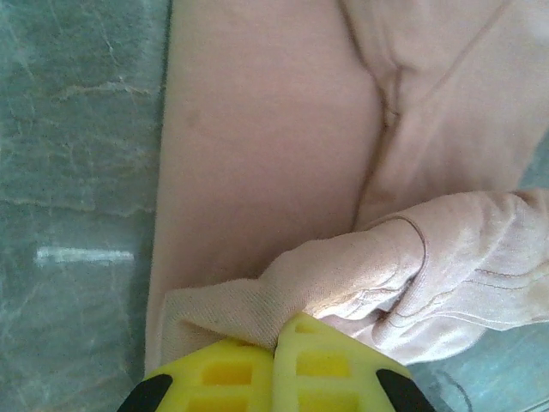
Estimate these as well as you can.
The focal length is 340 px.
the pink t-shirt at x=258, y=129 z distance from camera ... 5 in
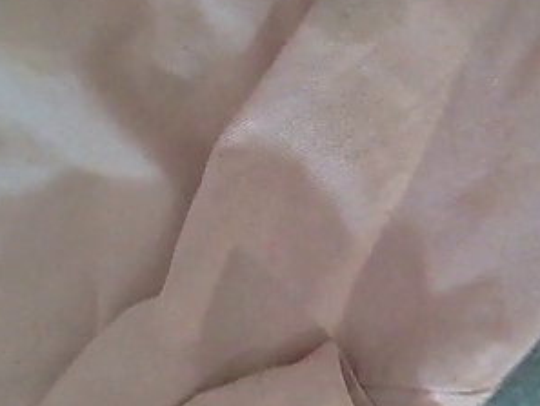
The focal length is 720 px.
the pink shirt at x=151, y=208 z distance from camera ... 8 in
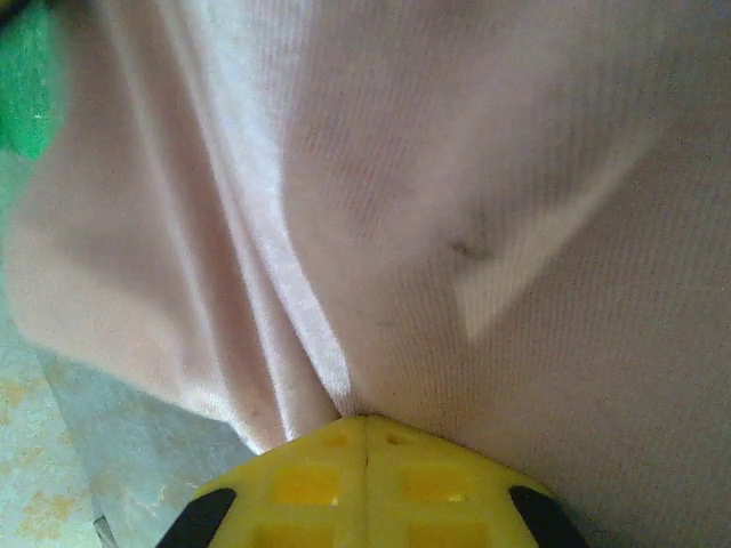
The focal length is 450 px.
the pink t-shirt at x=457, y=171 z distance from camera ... 3 in
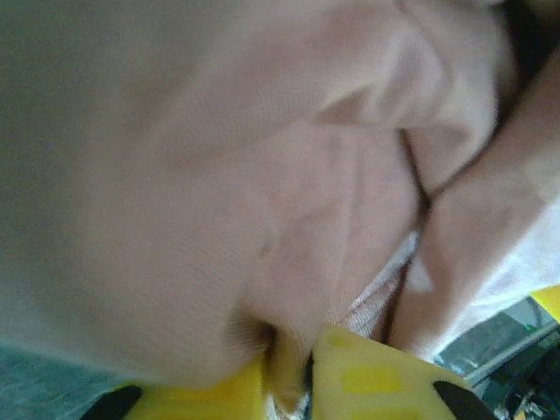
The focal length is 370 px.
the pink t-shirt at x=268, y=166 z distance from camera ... 3 in
